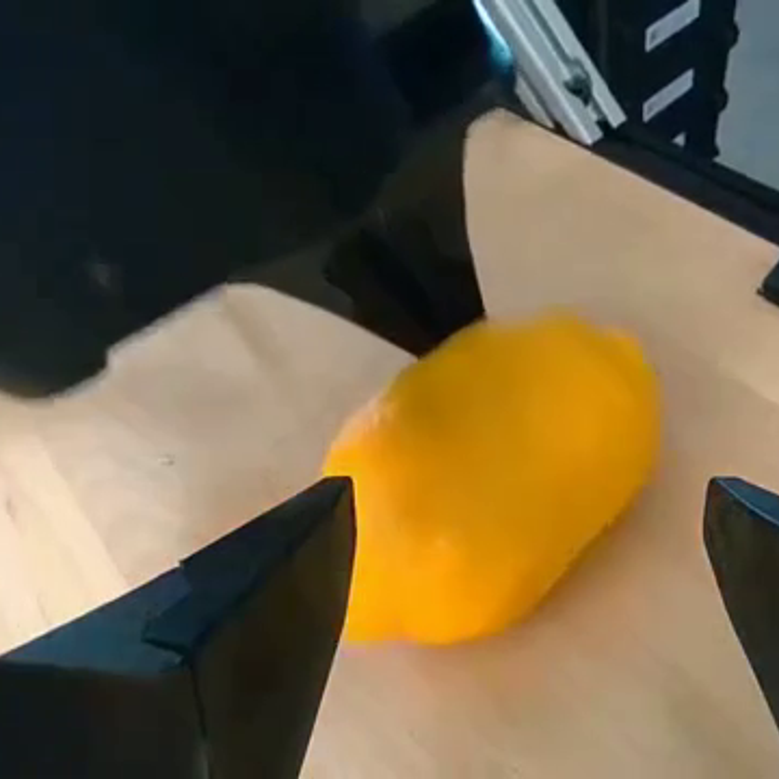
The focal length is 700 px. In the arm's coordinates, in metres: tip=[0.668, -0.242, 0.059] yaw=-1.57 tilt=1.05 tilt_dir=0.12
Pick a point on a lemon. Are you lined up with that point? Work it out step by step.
Lemon: pixel (492, 509)
Spot straight below the gripper: (550, 560)
Gap right in the picture ≈ -0.009 m
Gap up in the picture ≈ 0.006 m
Picture right, in the arm's axes = (cos(yaw), sin(yaw)) = (cos(-1.57), sin(-1.57)) = (0.001, -1.000)
Picture up, in the arm's axes = (-sin(yaw), cos(yaw)) = (1.000, 0.001)
Move = gap right × picture right + gap up × picture up = -0.009 × (0.001, -1.000) + 0.006 × (1.000, 0.001) = (0.006, 0.009) m
Goal = tip + move = (0.668, -0.242) + (0.006, 0.009) = (0.674, -0.233) m
Distance to move = √(0.006² + 0.009²) = 0.011 m
Lined up (within 0.02 m)? 0.011 < 0.02, so yes
